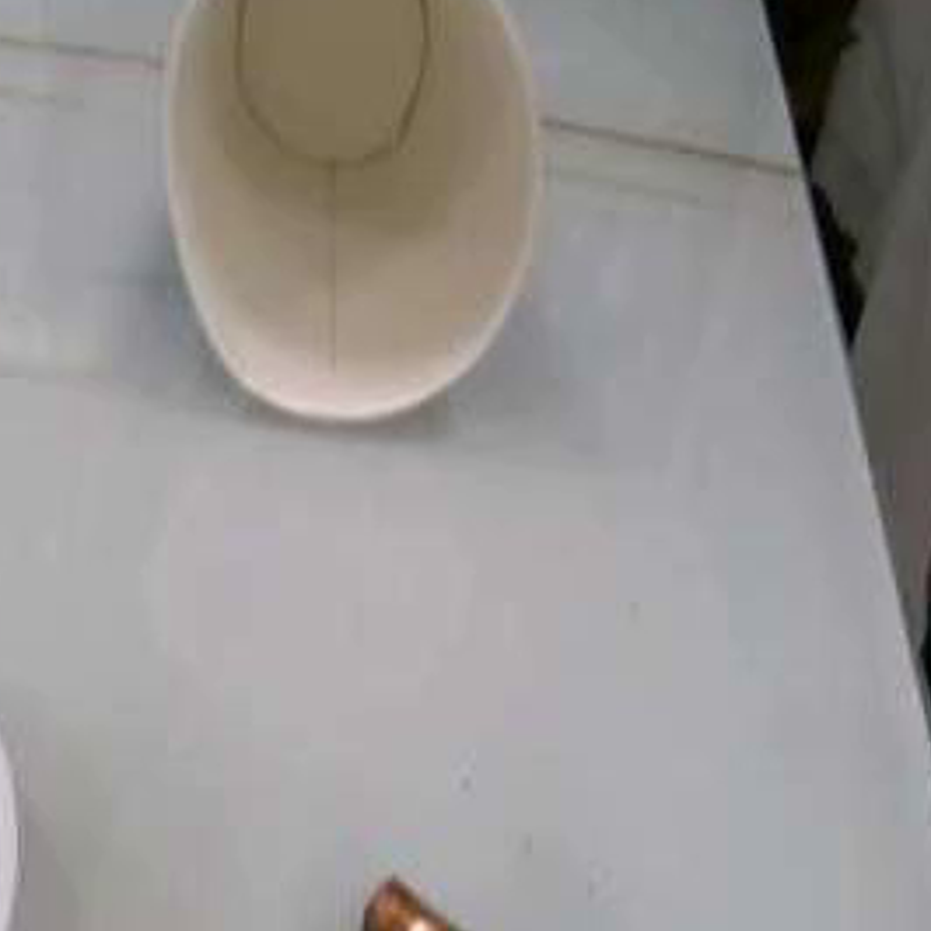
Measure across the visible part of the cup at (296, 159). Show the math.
Actual size ≈ 8.7 cm
Edges: (166, 159), (537, 159)
Apparent size = 537 - 166 = 371 px
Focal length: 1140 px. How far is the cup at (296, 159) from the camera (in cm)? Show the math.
Depth = focal length * actual size / apparent size = 1140 * 8.7 / 371 = 26.7 cm
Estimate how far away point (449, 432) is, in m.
0.298
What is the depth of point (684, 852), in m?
0.225
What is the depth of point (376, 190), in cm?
28.5
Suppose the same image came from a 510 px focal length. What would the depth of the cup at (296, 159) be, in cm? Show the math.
Depth = focal length * actual size / apparent size = 510 * 8.7 / 371 = 12.0 cm
